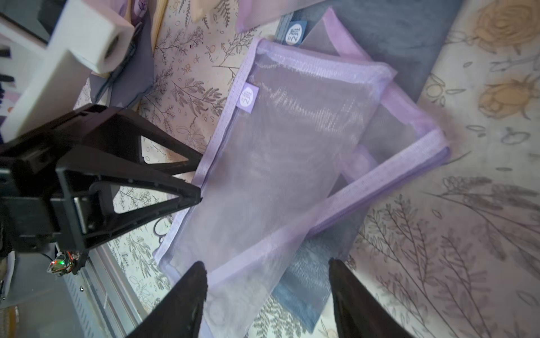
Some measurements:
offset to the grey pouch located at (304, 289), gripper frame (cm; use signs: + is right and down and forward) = 2.8, 5.6, 2.8
